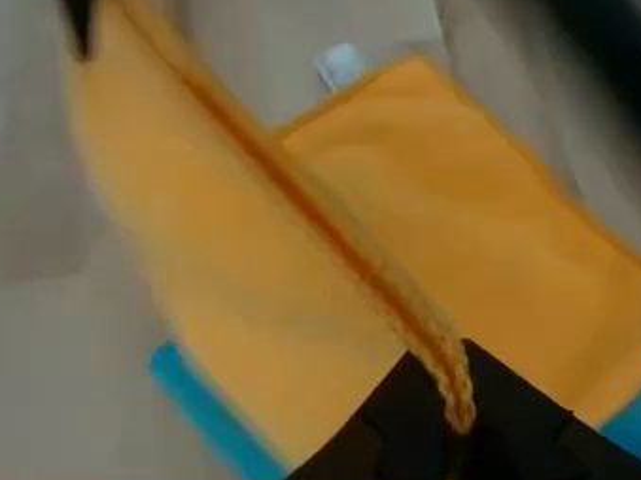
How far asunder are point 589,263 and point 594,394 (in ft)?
0.194

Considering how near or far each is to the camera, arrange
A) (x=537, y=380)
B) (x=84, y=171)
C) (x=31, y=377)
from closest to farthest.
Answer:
(x=537, y=380)
(x=31, y=377)
(x=84, y=171)

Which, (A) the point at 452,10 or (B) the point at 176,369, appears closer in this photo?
(B) the point at 176,369

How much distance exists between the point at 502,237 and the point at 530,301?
0.033 metres

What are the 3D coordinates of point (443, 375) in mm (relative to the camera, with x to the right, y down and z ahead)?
(18, 20, 86)

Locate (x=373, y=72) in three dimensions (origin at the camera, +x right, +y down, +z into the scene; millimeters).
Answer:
(28, -85, 316)

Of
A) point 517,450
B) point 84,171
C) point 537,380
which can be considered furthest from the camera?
point 84,171

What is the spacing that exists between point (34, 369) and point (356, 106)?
0.186 metres

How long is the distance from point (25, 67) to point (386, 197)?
0.195m

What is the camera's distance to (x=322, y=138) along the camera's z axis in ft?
0.985

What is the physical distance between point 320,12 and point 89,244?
0.550 ft

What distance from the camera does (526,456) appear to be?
2.45 inches

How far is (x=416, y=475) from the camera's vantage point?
59 mm

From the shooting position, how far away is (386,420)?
7.2 cm

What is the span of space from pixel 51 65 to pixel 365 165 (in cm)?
16.9

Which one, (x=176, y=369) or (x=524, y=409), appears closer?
(x=524, y=409)

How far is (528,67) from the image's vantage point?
1.025 ft

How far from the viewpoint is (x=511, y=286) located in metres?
0.255

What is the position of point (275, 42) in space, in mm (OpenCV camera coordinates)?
(-22, -102, 328)

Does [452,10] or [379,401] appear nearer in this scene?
[379,401]

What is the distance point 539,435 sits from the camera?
66 mm

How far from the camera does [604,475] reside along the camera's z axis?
0.185ft

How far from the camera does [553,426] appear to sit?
0.068 m
